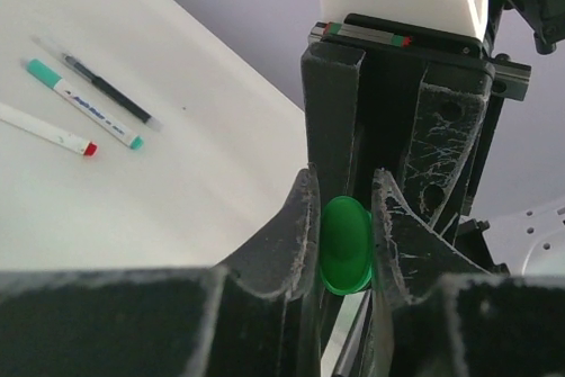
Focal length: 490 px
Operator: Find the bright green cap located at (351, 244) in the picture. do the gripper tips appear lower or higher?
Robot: Higher.
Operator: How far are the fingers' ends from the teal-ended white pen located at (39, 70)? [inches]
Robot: 15.7 inches.
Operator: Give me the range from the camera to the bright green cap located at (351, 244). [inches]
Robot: 4.3 inches.
